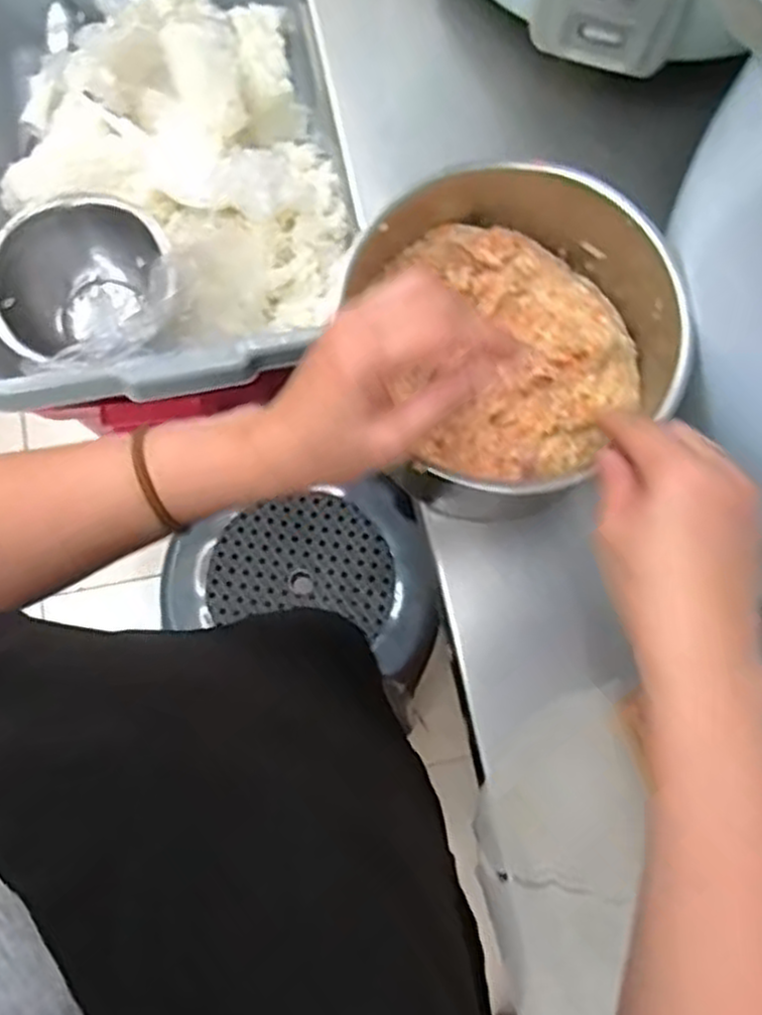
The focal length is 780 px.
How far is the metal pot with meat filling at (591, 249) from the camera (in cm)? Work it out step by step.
Edge pixels: (516, 162), (516, 519)
True size ~ 22.3 cm
Size in pixels = 519 - 162 = 357 px
Distance from the camera = focal length * true size / size in pixels = 780 * 22.3 / 357 = 48.7 cm
